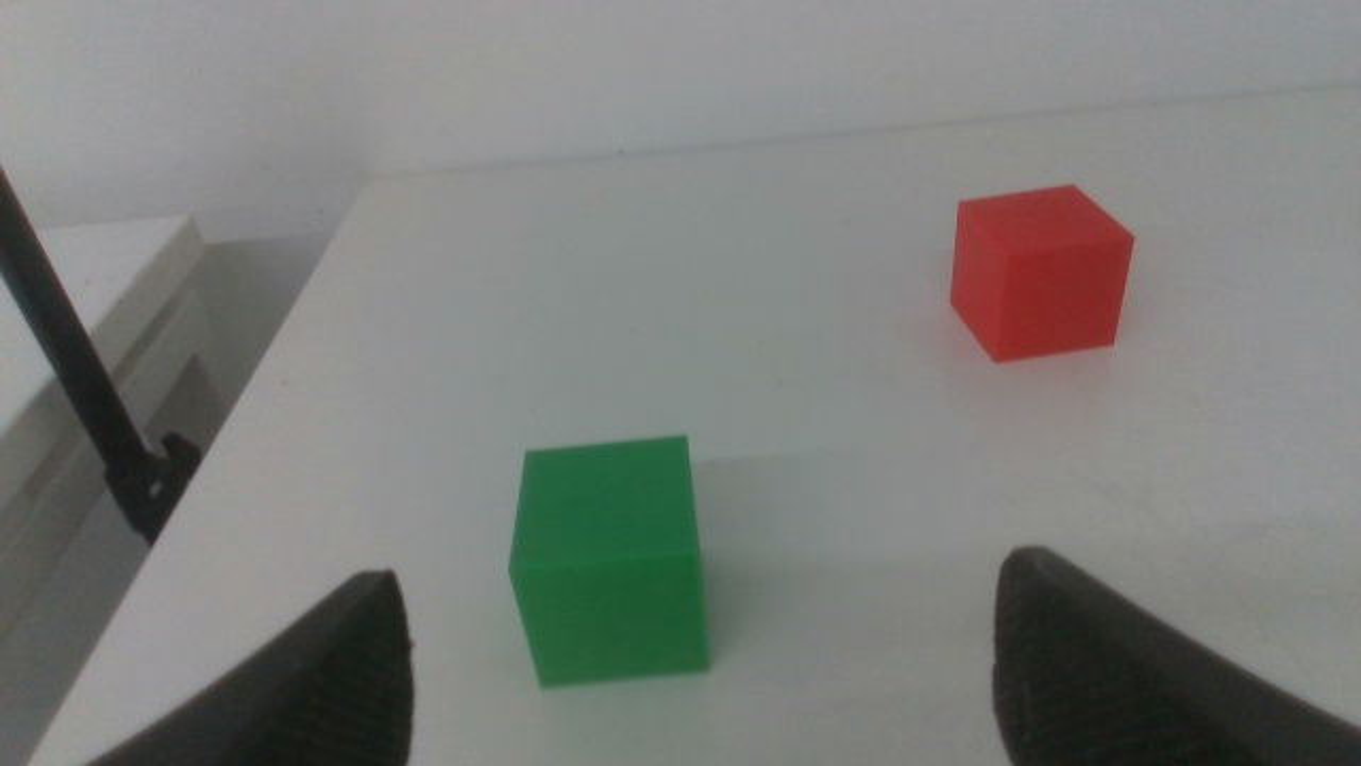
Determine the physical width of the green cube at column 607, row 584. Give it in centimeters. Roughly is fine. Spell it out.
Five centimetres

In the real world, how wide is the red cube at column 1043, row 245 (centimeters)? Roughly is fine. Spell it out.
Seven centimetres

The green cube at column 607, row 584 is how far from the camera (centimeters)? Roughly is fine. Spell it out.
Twenty-six centimetres

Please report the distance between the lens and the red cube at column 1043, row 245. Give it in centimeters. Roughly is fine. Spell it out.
Thirty-seven centimetres

